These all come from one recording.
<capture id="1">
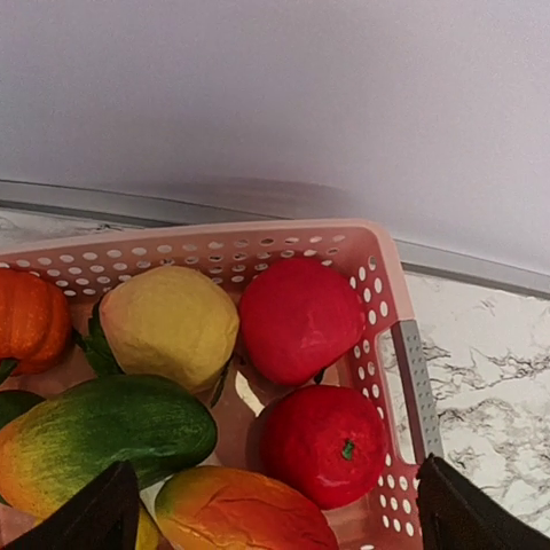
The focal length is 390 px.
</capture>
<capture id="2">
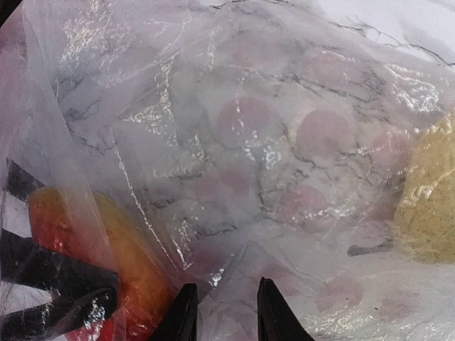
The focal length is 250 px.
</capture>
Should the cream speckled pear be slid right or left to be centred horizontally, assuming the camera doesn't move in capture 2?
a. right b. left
b
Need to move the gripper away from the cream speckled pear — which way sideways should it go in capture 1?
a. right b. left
a
